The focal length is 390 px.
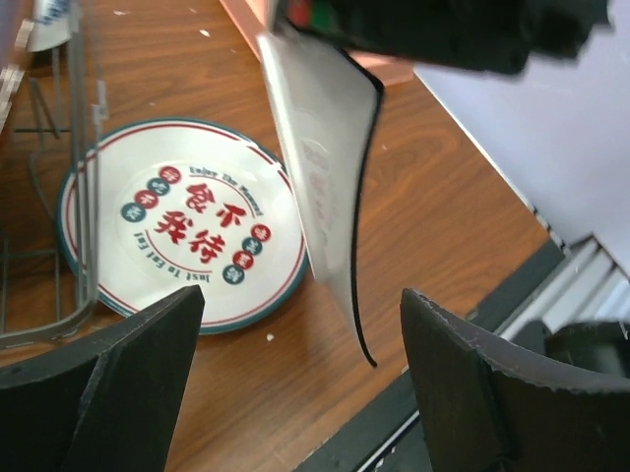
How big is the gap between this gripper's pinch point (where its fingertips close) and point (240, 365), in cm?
17.5

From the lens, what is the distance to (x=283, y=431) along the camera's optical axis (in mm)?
287

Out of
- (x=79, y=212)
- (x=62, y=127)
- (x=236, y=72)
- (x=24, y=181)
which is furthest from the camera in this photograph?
(x=236, y=72)

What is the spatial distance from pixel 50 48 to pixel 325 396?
41.0cm

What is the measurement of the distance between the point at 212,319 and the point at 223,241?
0.076m

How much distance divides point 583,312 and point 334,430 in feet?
1.142

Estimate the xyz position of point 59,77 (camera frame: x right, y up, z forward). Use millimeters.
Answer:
(-246, 152, 356)

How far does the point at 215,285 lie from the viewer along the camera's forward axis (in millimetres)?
310

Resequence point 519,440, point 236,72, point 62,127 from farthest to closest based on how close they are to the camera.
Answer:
1. point 236,72
2. point 62,127
3. point 519,440

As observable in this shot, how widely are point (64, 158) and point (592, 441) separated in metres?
0.385

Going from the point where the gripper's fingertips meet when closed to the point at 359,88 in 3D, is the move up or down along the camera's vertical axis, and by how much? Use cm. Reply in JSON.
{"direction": "up", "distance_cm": 7.0}

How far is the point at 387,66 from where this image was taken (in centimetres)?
49.9

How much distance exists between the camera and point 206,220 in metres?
0.336

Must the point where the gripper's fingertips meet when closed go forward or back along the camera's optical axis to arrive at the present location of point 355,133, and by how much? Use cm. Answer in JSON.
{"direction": "back", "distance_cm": 2.2}

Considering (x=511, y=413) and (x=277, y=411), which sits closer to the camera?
(x=511, y=413)

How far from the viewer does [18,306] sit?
264 millimetres

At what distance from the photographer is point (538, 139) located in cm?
52.2

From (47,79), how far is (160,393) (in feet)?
1.221

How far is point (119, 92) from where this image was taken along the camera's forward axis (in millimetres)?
372

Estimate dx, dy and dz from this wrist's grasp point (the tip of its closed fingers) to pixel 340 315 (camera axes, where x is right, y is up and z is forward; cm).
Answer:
(2.5, -4.4, 19.9)

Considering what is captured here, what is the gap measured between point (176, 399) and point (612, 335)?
26.8 cm

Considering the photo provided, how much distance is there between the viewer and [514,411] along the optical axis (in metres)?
0.064

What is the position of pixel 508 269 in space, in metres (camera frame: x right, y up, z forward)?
(0.221, -0.036, 0.450)

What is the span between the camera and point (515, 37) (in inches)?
3.42

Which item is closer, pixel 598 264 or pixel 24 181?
pixel 24 181

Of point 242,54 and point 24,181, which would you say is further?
point 242,54

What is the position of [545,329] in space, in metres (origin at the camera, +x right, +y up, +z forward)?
(0.247, -0.100, 0.418)
